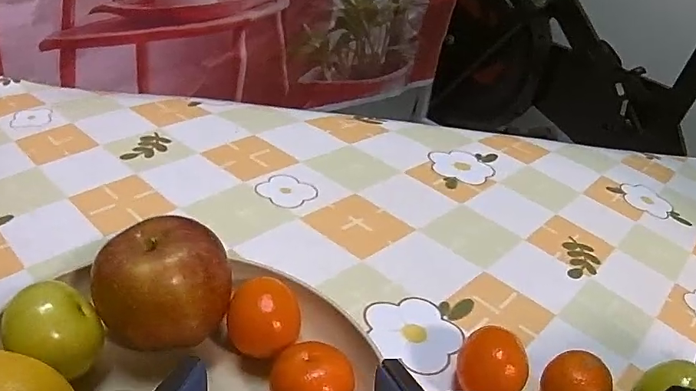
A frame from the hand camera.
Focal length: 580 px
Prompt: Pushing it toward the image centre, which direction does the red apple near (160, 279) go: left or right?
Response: Right

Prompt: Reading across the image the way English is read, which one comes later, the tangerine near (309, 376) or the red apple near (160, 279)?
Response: The tangerine

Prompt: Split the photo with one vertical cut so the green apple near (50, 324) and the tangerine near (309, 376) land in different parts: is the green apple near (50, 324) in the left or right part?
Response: Left

